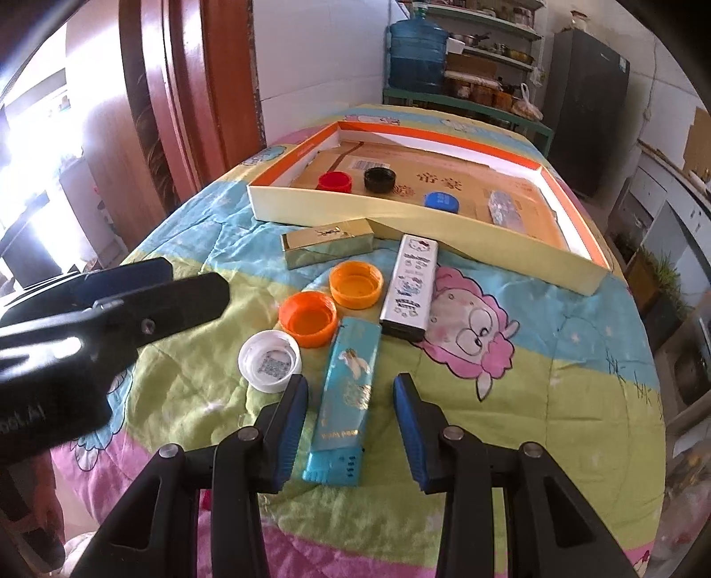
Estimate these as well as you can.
**Question:** Could you figure out which of the tray seen at column 445, row 231 and the cartoon bedsheet seen at column 556, row 378 is farther away? Answer in JSON.
**Answer:** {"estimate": "tray"}

**Question:** Could you figure out which of the patterned box seen at column 505, row 209 and the white cap seen at column 270, row 360 is farther away? Answer in JSON.
**Answer:** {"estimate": "patterned box"}

**Question:** Could you figure out which of pixel column 249, row 106 and pixel column 346, row 227 is farther away? Answer in JSON.
**Answer:** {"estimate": "pixel column 249, row 106"}

**Question:** Could you figure out which of pixel column 383, row 219 and pixel column 511, row 170 is farther away? Answer in JSON.
**Answer:** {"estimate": "pixel column 511, row 170"}

**Question:** Could you figure out which of pixel column 367, row 432 and pixel column 365, row 225 is farther away? Answer in JSON.
**Answer:** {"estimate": "pixel column 365, row 225"}

**Question:** So how far away from us is pixel column 162, row 431 in this picture in centimeters? Answer in JSON.
**Answer:** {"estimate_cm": 10.7}

**Question:** If you stretched a string from the cartoon bedsheet seen at column 556, row 378 straight to pixel column 511, row 170, how long would it be in centimeters? Answer in JSON.
**Answer:** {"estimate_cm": 30.7}

